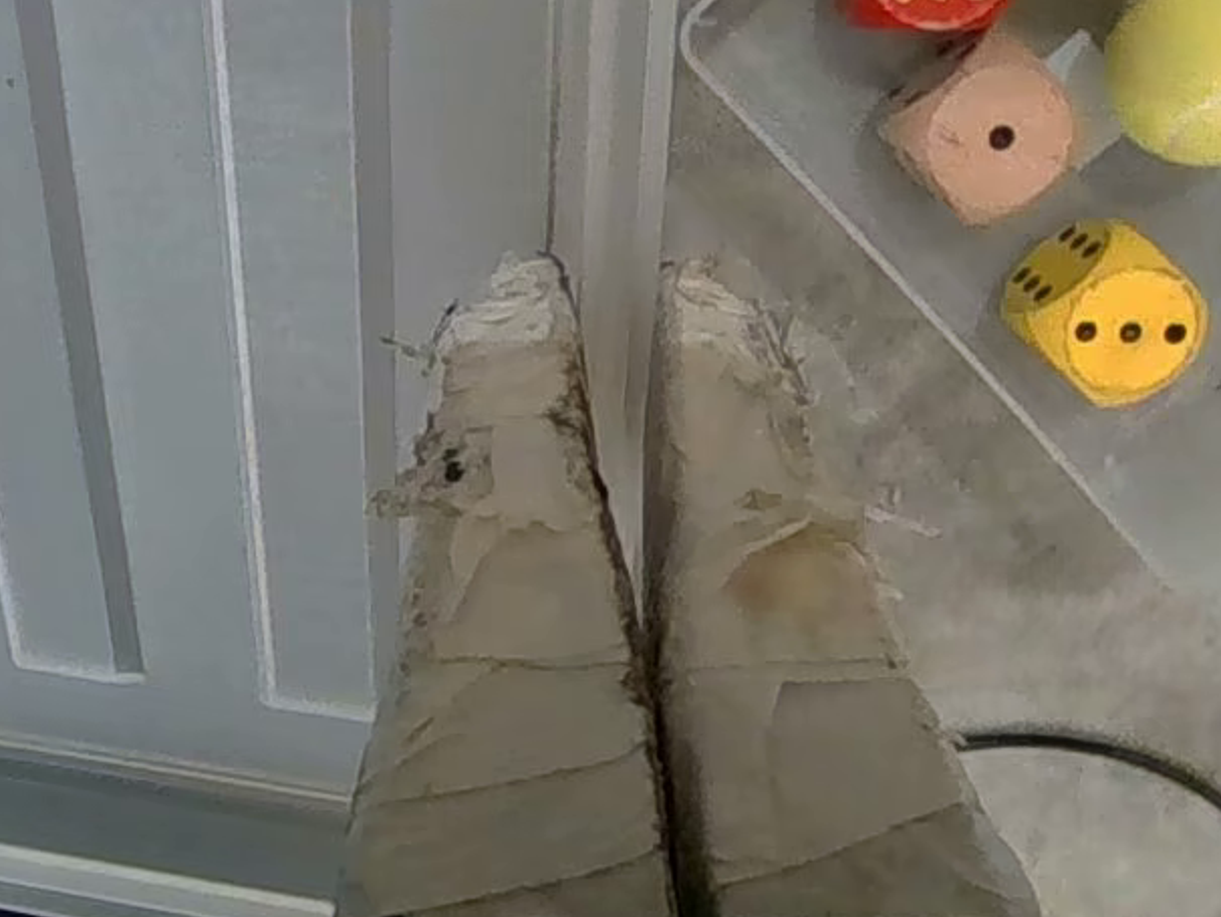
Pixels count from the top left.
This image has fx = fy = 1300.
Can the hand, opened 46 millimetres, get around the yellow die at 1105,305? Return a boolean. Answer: false
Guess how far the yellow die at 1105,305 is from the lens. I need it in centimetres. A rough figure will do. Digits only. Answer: 42
